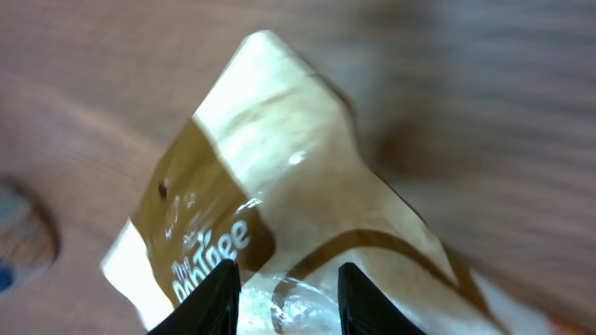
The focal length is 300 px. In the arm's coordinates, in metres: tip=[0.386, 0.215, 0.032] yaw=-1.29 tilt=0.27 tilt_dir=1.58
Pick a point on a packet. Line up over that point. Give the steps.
Packet: at (265, 196)
Where the gripper would land: (314, 228)
Offset right in the picture ≈ -0.020 m
Offset up in the picture ≈ 0.011 m
Picture right, in the arm's axes = (cos(yaw), sin(yaw)) = (cos(-1.29), sin(-1.29)) = (0.277, -0.961)
Picture up, in the arm's axes = (-sin(yaw), cos(yaw)) = (0.961, 0.277)
Move = offset right × picture right + offset up × picture up = -0.020 × (0.277, -0.961) + 0.011 × (0.961, 0.277) = (0.005, 0.022) m
Target = tip + move = (0.386, 0.215) + (0.005, 0.022) = (0.391, 0.237) m
Length of the move = √(0.005² + 0.022²) = 0.023 m
Lined up before the move (within 0.02 m)? 0.023 ≥ 0.02, so no
